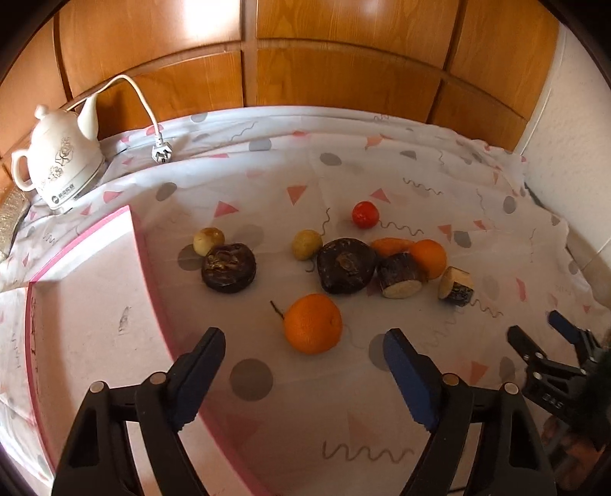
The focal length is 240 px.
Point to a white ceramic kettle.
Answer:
(57, 160)

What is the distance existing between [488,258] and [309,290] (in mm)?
236

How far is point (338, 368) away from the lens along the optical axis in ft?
0.52

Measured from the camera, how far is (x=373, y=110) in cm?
37.8

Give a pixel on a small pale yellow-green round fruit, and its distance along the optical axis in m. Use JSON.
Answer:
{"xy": [208, 240], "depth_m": 0.185}

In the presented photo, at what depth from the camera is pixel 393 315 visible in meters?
0.18

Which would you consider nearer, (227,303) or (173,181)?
(227,303)

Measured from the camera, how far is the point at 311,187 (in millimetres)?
265

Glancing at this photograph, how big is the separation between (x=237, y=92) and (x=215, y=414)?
450mm

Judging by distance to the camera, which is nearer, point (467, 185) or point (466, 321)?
point (466, 321)

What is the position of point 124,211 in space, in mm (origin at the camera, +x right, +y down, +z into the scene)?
(-188, -57, 190)

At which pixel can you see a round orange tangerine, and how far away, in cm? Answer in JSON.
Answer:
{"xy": [313, 324], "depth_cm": 14.3}

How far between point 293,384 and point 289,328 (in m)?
0.04

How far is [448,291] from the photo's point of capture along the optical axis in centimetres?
18.0

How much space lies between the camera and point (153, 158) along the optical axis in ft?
0.89

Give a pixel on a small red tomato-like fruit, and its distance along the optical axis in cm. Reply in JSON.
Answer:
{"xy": [365, 214], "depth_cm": 22.6}

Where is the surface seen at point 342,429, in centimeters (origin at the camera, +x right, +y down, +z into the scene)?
(2.7, 11.2, 13.1)

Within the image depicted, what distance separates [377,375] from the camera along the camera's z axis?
0.509 feet

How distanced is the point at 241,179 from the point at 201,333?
186 mm

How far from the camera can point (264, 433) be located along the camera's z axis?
0.415 ft

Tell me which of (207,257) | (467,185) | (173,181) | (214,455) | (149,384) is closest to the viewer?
(149,384)
